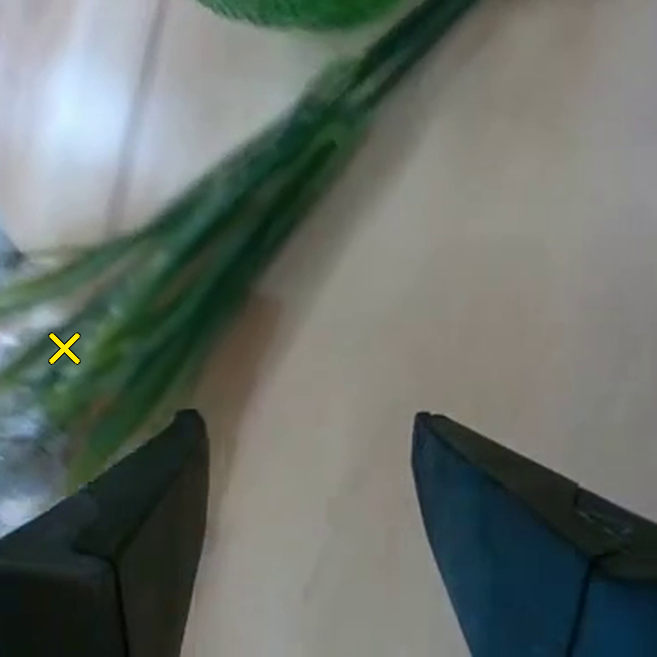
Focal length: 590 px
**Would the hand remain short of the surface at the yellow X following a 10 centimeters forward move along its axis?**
No

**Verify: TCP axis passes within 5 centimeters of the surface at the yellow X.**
No

